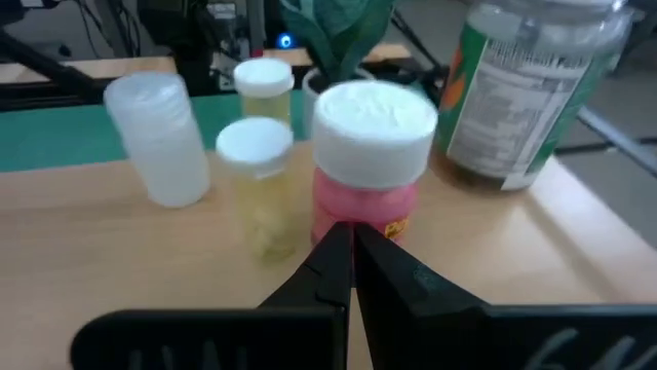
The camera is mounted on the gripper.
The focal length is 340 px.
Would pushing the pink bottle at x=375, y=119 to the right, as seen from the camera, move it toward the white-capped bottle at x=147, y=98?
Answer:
no
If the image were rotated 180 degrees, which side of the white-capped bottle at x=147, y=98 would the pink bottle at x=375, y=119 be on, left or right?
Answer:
left
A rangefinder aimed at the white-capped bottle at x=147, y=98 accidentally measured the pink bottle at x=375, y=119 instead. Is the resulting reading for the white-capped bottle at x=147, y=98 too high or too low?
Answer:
too low
